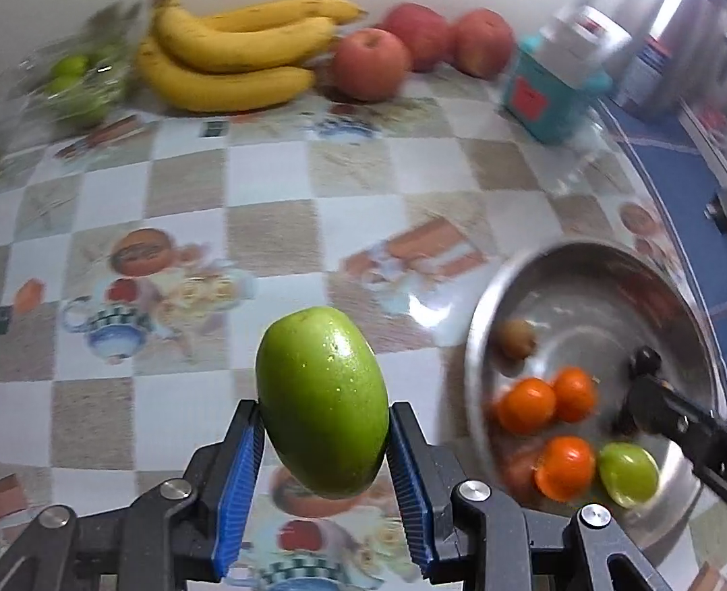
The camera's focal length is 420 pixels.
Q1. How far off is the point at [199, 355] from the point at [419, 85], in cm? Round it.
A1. Looks like 33 centimeters.

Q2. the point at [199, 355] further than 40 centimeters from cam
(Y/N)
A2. N

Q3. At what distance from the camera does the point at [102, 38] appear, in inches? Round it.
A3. 13 inches, roughly.

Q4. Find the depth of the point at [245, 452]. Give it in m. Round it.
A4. Somewhere near 0.09 meters.

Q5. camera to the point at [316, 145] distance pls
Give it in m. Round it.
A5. Its depth is about 0.32 meters.

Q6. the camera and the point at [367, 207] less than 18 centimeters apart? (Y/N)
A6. N

